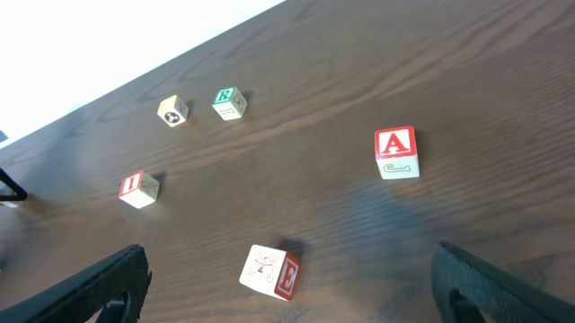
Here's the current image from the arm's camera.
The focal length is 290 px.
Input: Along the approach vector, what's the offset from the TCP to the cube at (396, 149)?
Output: 5.3 inches
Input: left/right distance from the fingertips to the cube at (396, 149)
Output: right by 3.3 inches
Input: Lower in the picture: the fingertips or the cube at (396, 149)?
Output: the fingertips
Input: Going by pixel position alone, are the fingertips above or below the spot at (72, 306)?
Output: above
